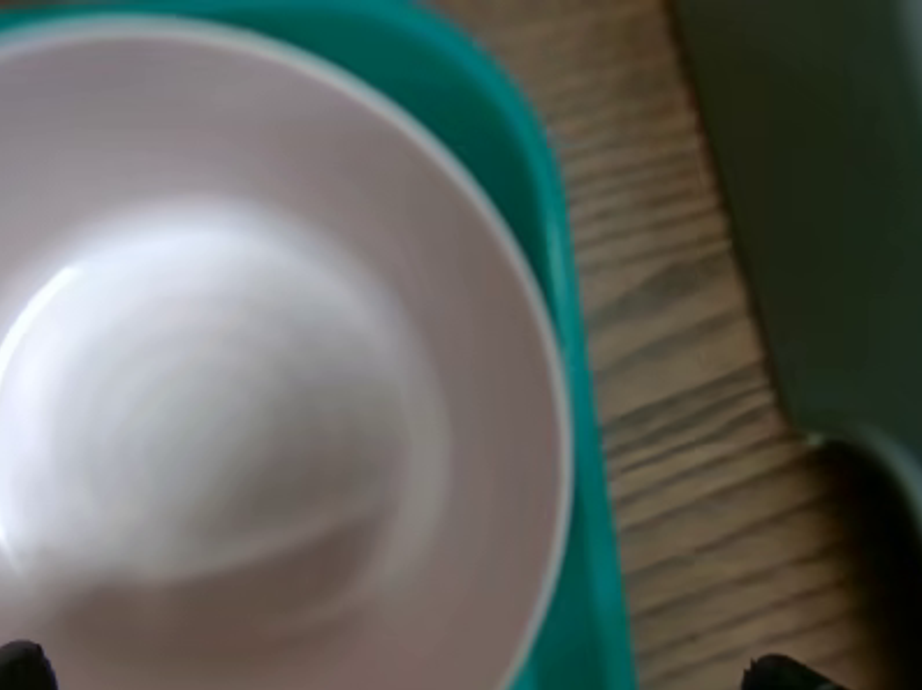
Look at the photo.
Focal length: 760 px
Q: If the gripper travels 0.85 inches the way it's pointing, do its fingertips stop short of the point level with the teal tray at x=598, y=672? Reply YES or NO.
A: YES.
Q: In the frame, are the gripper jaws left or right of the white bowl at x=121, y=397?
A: Right.
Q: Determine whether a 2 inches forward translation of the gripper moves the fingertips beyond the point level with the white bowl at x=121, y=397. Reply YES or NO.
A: NO.
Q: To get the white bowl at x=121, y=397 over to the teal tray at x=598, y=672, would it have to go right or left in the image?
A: Right.
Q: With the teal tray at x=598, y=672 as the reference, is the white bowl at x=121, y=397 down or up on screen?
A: Up.
